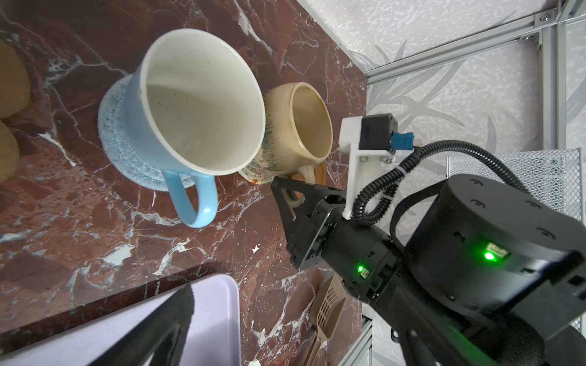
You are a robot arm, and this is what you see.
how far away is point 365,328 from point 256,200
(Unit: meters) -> 0.580 meters
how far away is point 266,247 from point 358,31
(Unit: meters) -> 0.513 meters
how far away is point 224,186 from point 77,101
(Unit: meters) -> 0.146 meters
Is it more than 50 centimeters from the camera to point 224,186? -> No
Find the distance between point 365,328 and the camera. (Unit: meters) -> 0.628 meters
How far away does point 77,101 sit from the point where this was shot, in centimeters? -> 16.2 centimeters
